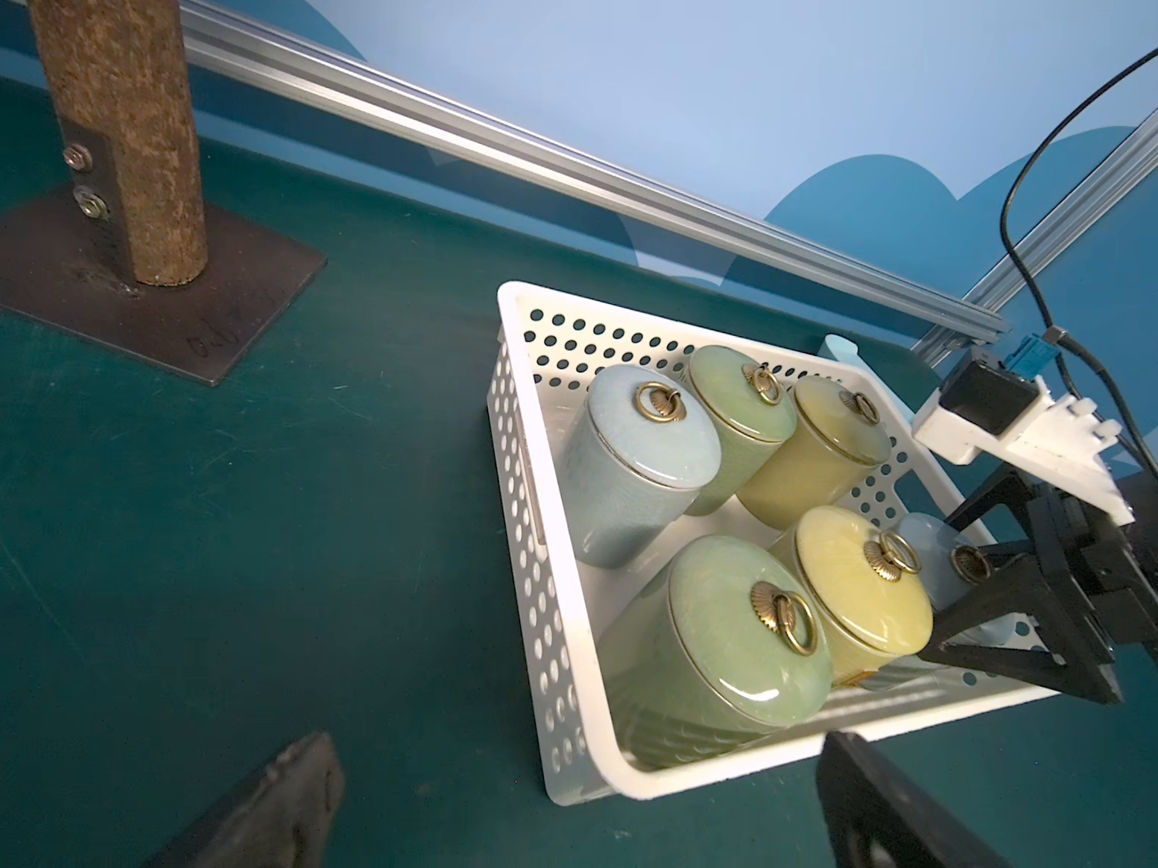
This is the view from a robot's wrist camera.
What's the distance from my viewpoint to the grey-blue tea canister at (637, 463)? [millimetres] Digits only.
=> 235
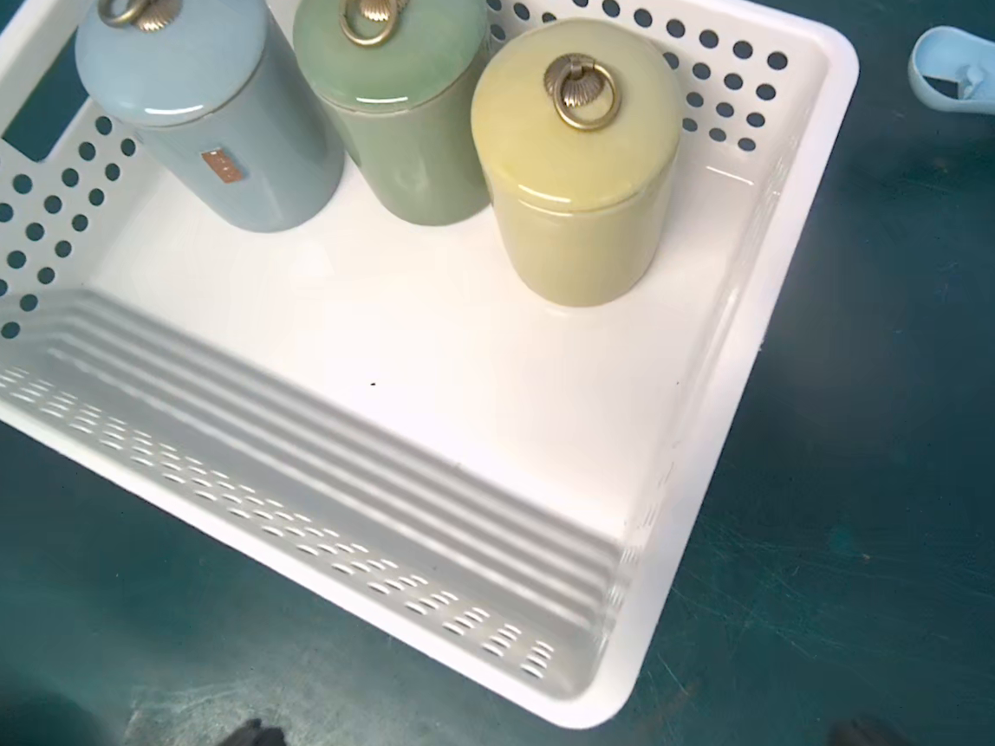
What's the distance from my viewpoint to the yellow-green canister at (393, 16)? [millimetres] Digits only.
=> 225
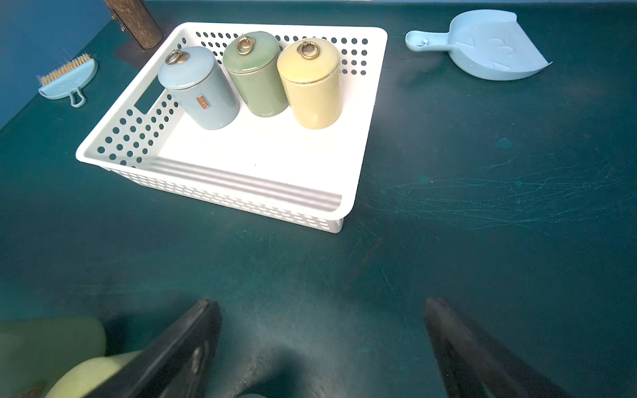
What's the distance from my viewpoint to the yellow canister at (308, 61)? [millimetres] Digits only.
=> 277
